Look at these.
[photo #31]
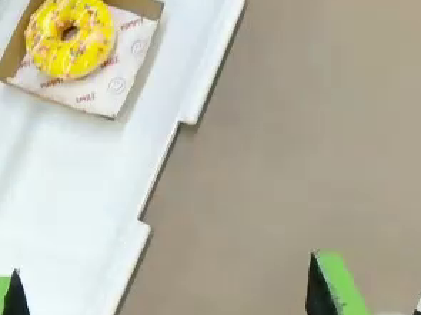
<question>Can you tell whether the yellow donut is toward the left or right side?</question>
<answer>left</answer>
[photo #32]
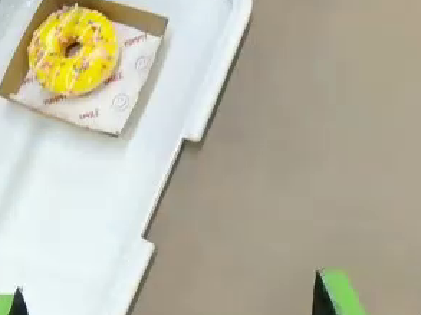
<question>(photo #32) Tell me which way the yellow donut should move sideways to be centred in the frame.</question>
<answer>right</answer>
